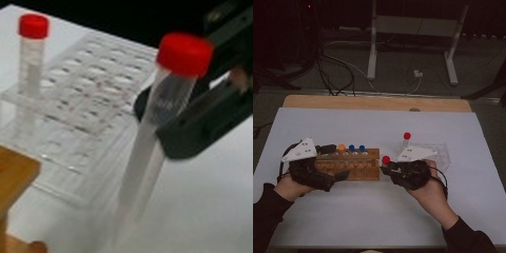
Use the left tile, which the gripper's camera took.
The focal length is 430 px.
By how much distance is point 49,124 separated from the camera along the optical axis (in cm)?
31.5

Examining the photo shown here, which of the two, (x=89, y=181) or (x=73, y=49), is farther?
(x=73, y=49)

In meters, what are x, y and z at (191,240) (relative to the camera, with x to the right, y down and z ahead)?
(0.046, 0.084, 0.322)

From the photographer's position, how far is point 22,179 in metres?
0.212

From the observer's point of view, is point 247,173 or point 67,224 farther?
point 247,173

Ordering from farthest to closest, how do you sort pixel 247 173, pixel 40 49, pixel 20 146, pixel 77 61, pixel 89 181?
pixel 247 173 → pixel 77 61 → pixel 89 181 → pixel 20 146 → pixel 40 49

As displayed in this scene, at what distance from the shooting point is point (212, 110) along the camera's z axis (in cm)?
19.3

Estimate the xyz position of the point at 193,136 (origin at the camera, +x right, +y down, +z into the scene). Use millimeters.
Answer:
(28, 5, 195)

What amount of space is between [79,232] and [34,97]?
104 mm

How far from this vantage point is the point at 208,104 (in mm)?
194

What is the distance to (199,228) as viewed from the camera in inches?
13.16

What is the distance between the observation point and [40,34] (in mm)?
283

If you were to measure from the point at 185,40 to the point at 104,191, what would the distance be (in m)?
0.186

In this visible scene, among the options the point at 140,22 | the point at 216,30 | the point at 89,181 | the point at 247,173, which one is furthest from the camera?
the point at 140,22

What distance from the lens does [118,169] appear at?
37.4 centimetres

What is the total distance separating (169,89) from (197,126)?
2.1 cm

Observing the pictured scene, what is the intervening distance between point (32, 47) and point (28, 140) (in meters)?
0.074

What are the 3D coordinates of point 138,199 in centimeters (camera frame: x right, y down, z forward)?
(0.5, 3.6, 21.6)

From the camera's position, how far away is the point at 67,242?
0.960ft

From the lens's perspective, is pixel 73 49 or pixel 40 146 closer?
pixel 40 146

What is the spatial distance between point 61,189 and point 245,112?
0.580 ft

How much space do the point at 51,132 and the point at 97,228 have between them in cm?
8.0

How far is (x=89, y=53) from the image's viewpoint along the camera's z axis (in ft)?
1.278
